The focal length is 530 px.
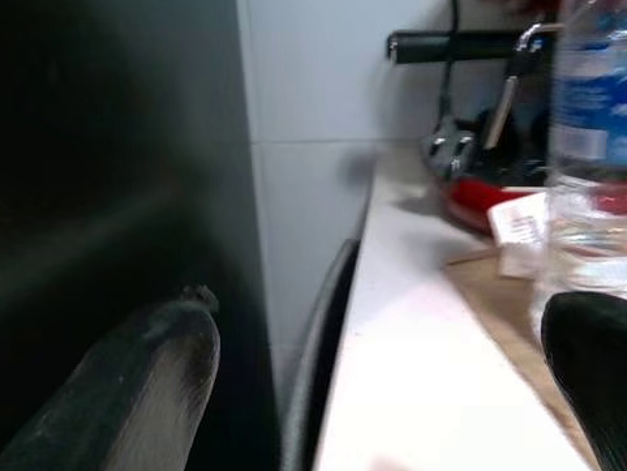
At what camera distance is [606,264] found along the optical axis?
0.738 feet

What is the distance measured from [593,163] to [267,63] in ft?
1.559

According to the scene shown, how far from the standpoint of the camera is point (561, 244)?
235mm

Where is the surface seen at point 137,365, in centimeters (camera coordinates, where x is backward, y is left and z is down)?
(-6.7, 2.2, 1.7)

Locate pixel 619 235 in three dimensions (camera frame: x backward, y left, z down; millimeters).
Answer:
(-220, -132, 0)

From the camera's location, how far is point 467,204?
0.437 m

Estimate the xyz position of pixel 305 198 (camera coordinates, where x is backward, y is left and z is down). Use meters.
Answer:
(-0.669, 0.009, -0.045)

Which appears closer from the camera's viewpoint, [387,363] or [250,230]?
[387,363]

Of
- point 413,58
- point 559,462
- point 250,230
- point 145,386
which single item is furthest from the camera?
point 250,230

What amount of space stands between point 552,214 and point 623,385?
7.16 inches

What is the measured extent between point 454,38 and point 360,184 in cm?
23.3

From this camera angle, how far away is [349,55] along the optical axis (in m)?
0.607

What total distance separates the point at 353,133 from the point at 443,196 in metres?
0.191

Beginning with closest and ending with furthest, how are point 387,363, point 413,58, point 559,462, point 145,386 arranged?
point 145,386
point 559,462
point 387,363
point 413,58

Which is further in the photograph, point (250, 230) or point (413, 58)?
point (250, 230)

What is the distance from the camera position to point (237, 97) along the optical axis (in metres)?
0.541

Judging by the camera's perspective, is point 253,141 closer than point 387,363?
No

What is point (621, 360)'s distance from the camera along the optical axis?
0.240 ft

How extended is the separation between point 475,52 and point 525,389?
12.88 inches

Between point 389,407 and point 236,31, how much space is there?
1.483ft

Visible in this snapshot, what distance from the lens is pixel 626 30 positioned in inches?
7.55

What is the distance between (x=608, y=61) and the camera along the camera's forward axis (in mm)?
197

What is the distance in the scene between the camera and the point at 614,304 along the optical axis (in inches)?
3.16
